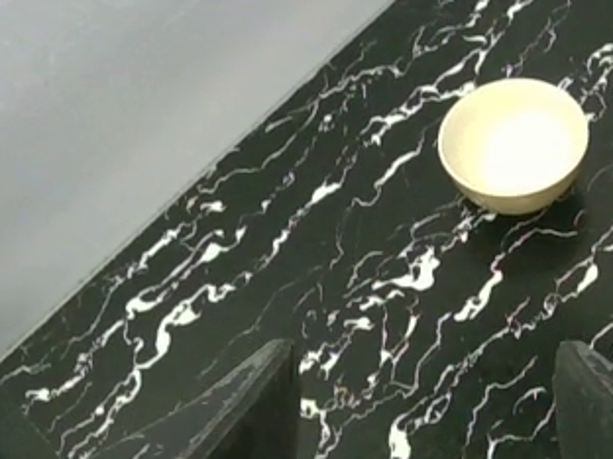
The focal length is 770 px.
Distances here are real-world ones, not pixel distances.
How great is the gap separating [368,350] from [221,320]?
0.130 metres

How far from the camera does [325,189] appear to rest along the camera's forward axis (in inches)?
26.92

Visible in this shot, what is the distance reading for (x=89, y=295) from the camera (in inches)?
27.58

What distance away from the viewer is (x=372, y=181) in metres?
0.674

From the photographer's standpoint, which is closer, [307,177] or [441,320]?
[441,320]

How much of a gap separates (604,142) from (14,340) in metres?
0.534

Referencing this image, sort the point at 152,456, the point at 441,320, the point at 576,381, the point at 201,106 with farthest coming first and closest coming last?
the point at 201,106
the point at 441,320
the point at 576,381
the point at 152,456

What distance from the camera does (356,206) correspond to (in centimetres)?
66.4

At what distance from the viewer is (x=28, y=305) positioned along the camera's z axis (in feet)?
2.420

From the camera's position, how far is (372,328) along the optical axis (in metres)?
0.596

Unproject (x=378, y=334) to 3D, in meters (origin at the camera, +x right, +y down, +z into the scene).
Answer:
(0.056, 0.081, 0.591)

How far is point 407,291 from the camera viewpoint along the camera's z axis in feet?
1.979

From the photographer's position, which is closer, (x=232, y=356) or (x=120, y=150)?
(x=232, y=356)

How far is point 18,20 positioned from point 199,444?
1.884ft

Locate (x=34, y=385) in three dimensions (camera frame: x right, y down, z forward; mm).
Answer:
(-219, 129, 666)

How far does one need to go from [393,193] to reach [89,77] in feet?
0.871

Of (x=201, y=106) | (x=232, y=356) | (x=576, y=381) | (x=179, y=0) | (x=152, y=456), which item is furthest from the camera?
(x=201, y=106)

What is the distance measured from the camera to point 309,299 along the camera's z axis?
62.8 centimetres

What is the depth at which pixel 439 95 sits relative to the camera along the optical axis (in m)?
0.704

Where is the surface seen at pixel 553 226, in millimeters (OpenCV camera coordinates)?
(196, -3, 593)

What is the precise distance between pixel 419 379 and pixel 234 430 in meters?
0.474

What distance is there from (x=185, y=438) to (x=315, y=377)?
49.8cm

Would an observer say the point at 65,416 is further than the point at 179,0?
No
